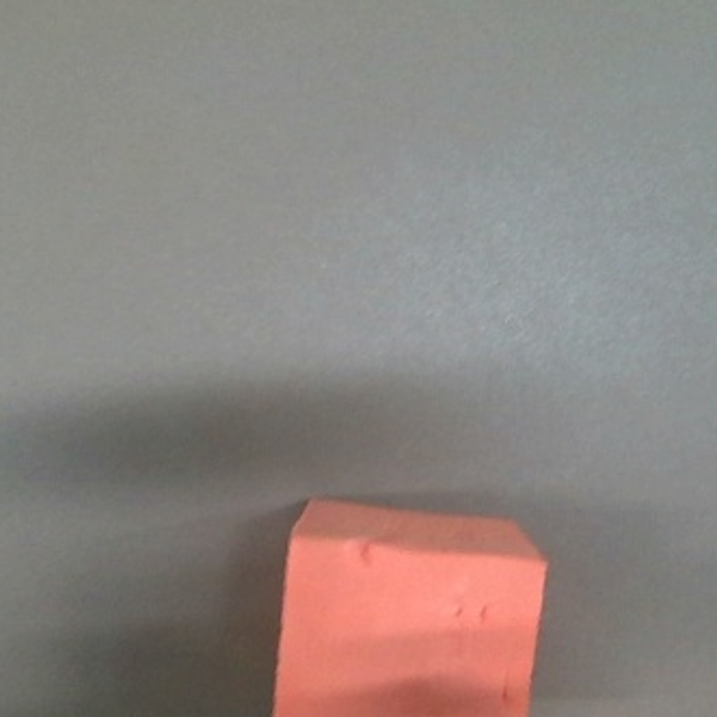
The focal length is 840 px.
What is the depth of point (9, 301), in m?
0.249
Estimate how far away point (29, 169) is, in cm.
24.3
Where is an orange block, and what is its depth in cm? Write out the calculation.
Location: (411, 605)
Edges: (284, 630), (533, 658)
Span in pixels = sqrt((533 - 284)**2 + (658 - 630)**2) = 251 px
Real span ~ 6.1 cm
Distance = focal length * real span / span in pixels = 840 * 6.1 / 251 = 20.4 cm
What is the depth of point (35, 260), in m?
0.247
